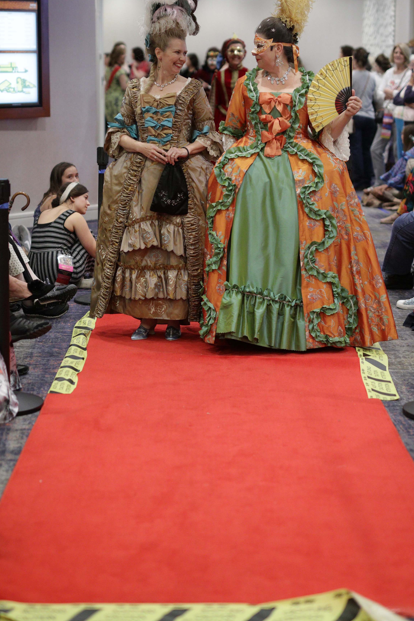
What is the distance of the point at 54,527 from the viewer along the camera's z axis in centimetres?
271

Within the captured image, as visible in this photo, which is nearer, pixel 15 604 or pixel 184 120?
pixel 15 604

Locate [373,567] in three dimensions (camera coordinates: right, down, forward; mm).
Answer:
(427, 662, 2476)

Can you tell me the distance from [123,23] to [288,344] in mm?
14568

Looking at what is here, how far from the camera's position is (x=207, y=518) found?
2.77 metres

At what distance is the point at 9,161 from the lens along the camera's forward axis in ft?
26.5

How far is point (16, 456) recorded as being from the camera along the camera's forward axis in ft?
10.7

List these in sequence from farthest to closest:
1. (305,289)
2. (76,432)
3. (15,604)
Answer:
(305,289) → (76,432) → (15,604)

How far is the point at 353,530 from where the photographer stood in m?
2.69

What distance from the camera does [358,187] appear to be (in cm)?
1090

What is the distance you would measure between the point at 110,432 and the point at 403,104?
6.78 m

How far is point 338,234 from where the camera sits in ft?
14.3

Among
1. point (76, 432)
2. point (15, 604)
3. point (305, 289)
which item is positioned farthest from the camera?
point (305, 289)

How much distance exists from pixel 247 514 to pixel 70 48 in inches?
255

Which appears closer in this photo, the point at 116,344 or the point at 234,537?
the point at 234,537

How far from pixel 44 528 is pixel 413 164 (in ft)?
18.4

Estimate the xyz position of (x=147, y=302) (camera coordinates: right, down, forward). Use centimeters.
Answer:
(-29, -4, 464)

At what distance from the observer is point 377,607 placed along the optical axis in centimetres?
221

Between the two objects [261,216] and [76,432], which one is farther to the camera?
[261,216]

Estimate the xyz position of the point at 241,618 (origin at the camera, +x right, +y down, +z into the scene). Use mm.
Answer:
(79, 712, 2231)

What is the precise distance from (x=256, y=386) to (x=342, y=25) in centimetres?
1368

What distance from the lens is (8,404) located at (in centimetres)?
362

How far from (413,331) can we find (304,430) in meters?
1.70
